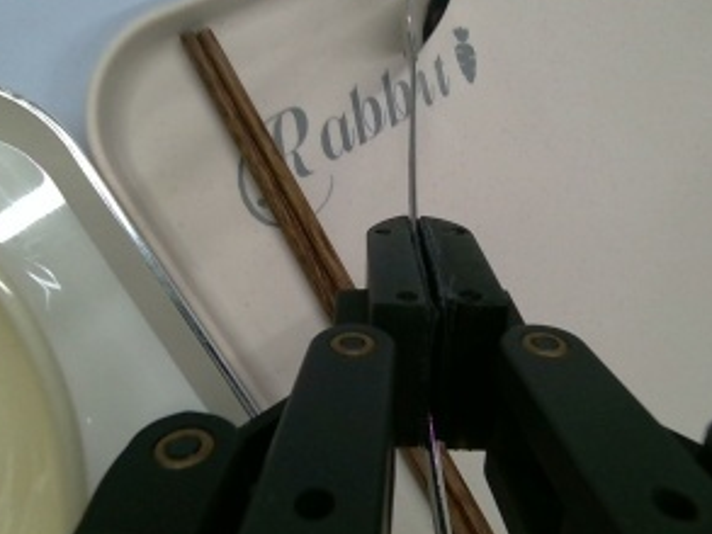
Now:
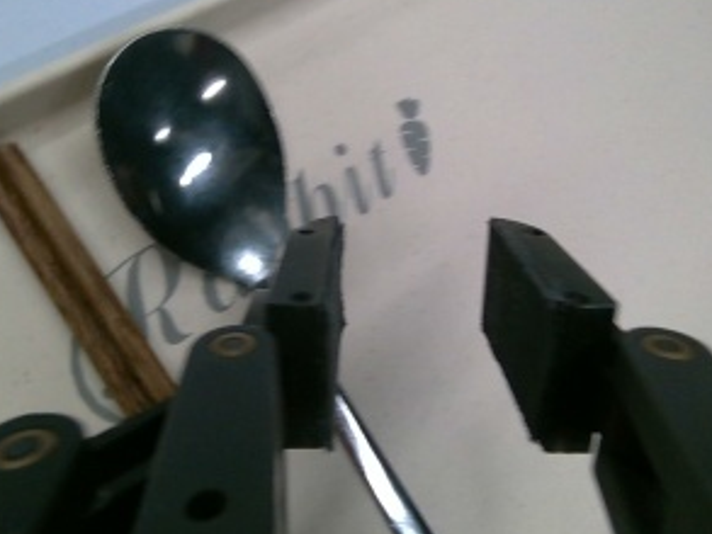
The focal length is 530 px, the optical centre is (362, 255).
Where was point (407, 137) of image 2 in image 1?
[459, 54]
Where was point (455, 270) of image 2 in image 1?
[492, 154]
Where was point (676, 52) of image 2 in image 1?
[664, 12]
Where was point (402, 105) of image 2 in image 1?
[456, 32]
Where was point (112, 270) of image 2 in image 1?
[267, 120]
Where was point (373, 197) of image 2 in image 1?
[436, 95]
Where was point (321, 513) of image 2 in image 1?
hidden
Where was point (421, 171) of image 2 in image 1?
[469, 80]
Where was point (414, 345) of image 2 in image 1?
[462, 203]
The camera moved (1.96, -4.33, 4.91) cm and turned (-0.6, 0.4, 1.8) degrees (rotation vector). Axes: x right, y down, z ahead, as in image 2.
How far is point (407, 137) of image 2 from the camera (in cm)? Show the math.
In image 1: (459, 54)
Lens distortion: small
With the camera's turn undone = (459, 54) rotated by (0.6, -0.4, -1.8) degrees = (449, 45)
Parallax in y = 45 - 137 = -92 px
Pixels from centre = 45 - 255 = -210 px
Depth = (focal length · move down - pixels from centre · move ahead) / parallax = (530 · (-4.33) - (-210) · 4.91) / (-92) = (-2294.9 - (-1031.1)) / (-92) = -1263.8 / (-92) = 13.7 cm
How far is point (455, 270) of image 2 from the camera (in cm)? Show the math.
In image 1: (492, 154)
Lens distortion: small
With the camera's turn undone = (492, 154) rotated by (0.6, -0.4, -1.8) degrees = (485, 144)
Parallax in y = 144 - 270 = -126 px
Pixels from centre = 144 - 255 = -111 px
Depth = (focal length · move down - pixels from centre · move ahead) / parallax = (530 · (-4.33) - (-111) · 4.91) / (-126) = (-2294.9 - (-545.01)) / (-126) = -1749.89 / (-126) = 13.9 cm
